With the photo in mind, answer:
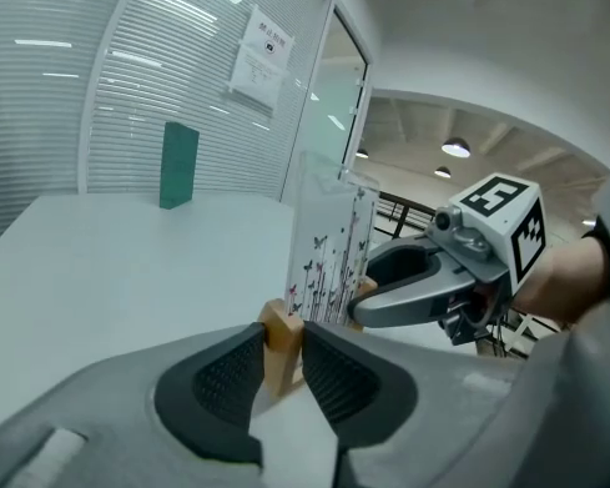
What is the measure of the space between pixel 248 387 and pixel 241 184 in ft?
3.303

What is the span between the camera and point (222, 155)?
0.795 m

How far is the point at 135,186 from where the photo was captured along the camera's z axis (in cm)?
53.1

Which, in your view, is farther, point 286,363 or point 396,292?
point 396,292

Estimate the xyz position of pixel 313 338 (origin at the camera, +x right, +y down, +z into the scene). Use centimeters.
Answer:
(0.6, 5.4, 10.3)

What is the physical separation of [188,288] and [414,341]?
374 mm

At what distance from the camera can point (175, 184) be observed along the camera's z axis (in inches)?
19.26

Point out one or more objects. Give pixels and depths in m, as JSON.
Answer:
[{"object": "white paper notice", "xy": [260, 64], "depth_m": 0.695}, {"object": "slim dark-green block", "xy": [179, 165], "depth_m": 0.482}]

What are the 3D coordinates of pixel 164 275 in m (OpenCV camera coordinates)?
(-0.218, 0.052, 0.247)

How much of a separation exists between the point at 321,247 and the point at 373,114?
5623 mm

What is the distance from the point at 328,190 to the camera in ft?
0.333

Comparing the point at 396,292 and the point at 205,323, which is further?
the point at 205,323

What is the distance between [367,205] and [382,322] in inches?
3.60

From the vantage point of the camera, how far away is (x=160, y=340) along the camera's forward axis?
15.9cm

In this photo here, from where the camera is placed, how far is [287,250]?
473 mm

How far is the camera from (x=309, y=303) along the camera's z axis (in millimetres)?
120

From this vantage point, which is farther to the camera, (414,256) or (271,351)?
(414,256)

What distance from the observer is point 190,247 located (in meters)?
0.340
